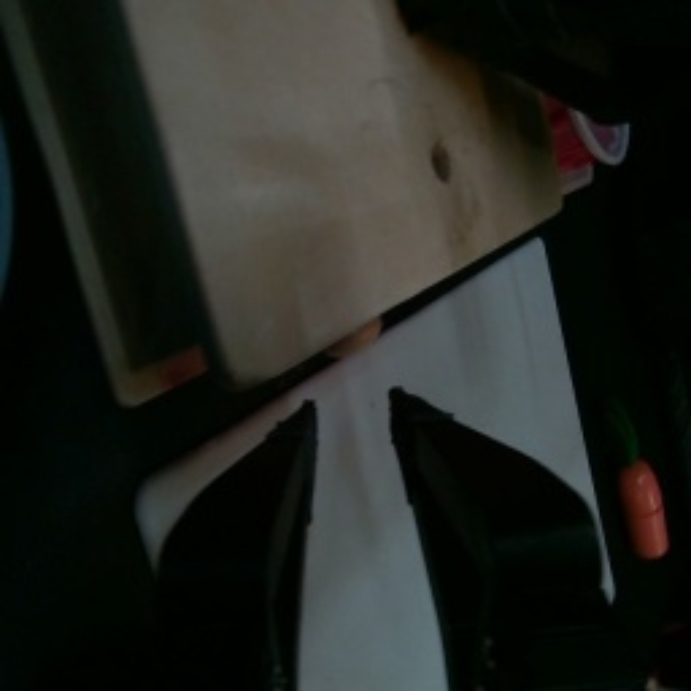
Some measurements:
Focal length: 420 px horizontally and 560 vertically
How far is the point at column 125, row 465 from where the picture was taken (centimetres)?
15.1 cm

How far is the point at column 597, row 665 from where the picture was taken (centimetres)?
6.4 cm

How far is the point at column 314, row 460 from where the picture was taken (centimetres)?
13.0 cm

